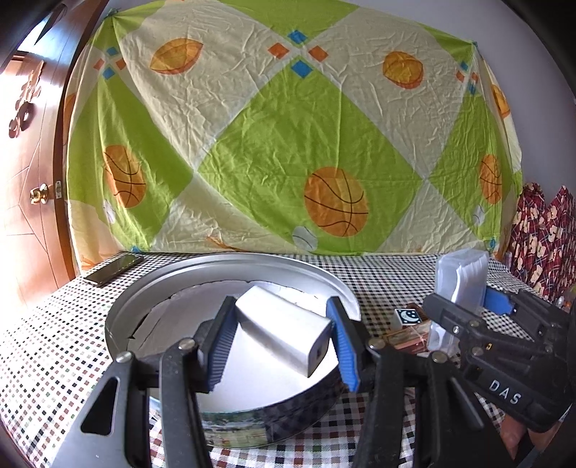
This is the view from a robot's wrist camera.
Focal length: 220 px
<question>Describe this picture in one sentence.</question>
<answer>Black gripper jaws with blue pads hold a white object over a large round basin on a checked tablecloth, with a green and white basketball-patterned cloth hanging behind.</answer>
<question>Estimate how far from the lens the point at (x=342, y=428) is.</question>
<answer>13cm</answer>
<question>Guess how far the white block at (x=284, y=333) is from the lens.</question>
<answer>9cm</answer>
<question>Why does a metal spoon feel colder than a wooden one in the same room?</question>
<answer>Metal conducts heat away from your hand faster than wood does.</answer>
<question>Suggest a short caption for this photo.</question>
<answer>Two grippers at a checked table</answer>
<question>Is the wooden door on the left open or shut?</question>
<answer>Open</answer>
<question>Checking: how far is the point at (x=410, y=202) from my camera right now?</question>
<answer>47cm</answer>
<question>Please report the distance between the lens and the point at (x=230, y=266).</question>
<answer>34cm</answer>
